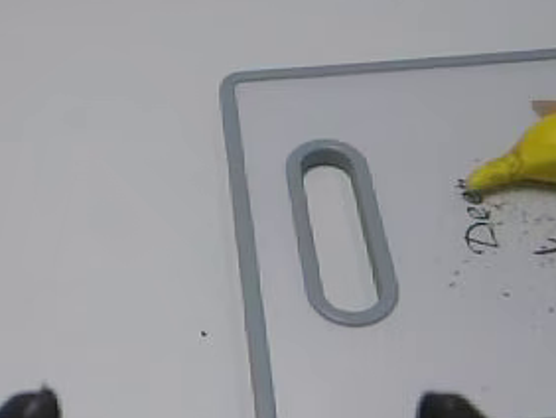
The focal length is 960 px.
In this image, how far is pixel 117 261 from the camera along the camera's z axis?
0.445 metres

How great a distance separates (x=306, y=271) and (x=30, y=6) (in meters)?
0.263

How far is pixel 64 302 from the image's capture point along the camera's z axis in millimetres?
429

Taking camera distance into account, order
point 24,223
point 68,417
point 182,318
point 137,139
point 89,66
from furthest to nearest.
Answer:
point 89,66, point 137,139, point 24,223, point 182,318, point 68,417

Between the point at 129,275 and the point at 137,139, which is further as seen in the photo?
the point at 137,139

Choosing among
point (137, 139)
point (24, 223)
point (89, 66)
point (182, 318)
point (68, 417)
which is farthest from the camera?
point (89, 66)

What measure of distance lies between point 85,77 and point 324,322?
0.692 ft

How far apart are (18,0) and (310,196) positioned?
0.240 metres

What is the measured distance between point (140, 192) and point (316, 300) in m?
0.109

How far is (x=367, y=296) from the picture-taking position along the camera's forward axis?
429mm

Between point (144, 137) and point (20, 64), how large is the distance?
0.098m

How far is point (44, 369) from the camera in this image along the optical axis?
40.5cm

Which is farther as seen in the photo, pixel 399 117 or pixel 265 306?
pixel 399 117

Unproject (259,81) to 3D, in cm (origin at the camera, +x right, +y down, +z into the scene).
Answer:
(-1.0, -6.9, 52.6)

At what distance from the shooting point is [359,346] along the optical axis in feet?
1.347

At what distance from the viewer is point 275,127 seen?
0.502m

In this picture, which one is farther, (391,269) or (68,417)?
(391,269)

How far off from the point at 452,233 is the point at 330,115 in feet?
0.319

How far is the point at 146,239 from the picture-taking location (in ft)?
1.490

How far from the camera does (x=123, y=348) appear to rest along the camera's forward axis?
413 millimetres

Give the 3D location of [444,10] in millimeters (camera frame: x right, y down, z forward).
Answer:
(96, -115, 571)

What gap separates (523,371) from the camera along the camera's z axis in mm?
402

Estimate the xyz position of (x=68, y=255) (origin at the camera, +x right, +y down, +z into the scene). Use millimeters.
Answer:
(-98, 22, 448)
